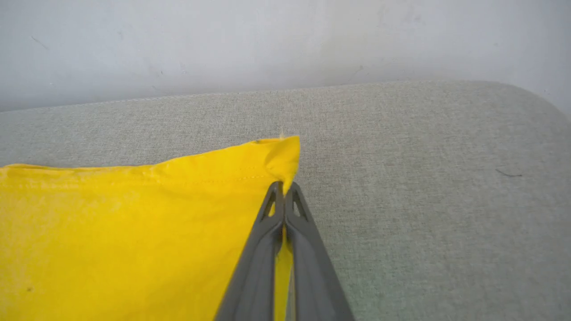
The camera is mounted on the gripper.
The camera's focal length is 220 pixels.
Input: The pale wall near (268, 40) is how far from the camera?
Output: The camera is 25.3 centimeters from the pale wall near (268, 40).
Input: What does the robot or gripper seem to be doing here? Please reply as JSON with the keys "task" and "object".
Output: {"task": "gripping or handling cloth by its corner", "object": "yellow cloth"}
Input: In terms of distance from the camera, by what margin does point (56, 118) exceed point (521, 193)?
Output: About 5.9 centimeters further away.
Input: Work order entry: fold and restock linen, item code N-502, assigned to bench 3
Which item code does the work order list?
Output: N-502
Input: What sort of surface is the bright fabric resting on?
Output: a grey, fabric-like surface
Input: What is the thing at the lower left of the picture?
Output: a yellow cloth
